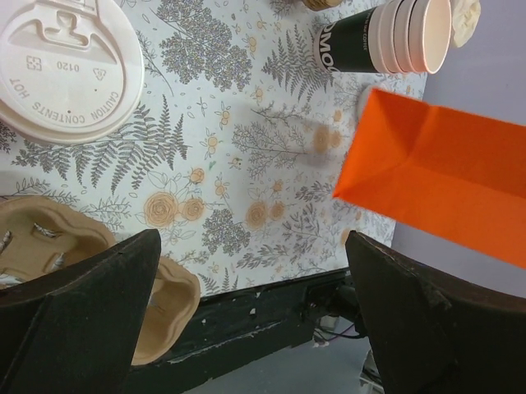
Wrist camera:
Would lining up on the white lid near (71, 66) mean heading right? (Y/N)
N

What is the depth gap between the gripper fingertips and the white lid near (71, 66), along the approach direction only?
81 millimetres

